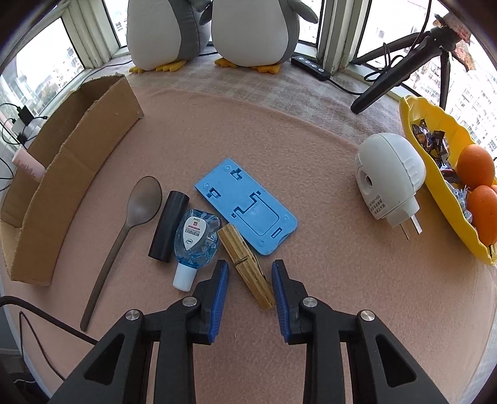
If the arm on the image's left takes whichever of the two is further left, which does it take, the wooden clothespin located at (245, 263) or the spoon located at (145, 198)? the spoon
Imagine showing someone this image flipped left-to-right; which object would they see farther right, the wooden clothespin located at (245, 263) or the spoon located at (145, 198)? the spoon
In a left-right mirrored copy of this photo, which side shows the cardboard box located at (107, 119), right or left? right
